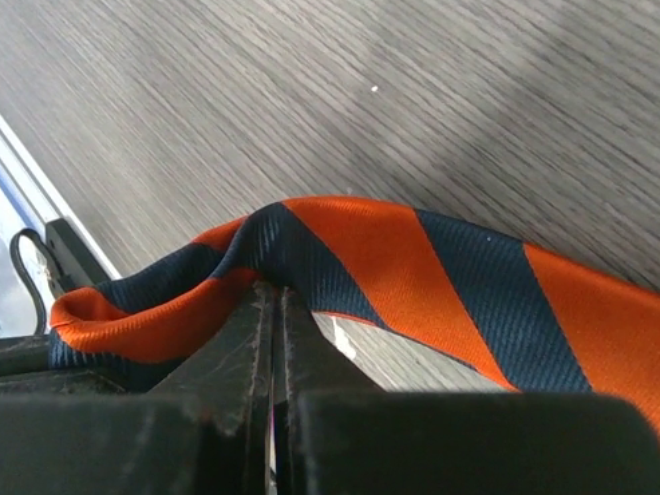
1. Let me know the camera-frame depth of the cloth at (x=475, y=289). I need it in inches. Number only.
4.9
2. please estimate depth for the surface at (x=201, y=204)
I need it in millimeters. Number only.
216
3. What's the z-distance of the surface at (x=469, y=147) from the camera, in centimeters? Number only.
12.9
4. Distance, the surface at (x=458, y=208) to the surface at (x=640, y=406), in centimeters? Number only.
5.3
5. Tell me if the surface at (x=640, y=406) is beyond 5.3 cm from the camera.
yes
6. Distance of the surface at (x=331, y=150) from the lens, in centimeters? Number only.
15.9
